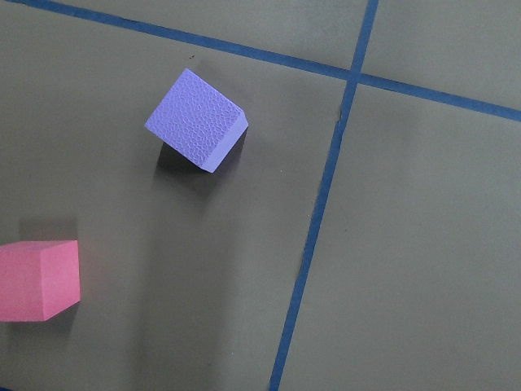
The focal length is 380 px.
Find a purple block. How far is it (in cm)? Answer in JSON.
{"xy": [196, 120], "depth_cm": 31.0}
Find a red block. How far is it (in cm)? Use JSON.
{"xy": [38, 279], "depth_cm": 31.2}
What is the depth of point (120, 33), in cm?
37.6
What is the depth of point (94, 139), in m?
0.379
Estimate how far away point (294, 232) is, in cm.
36.8
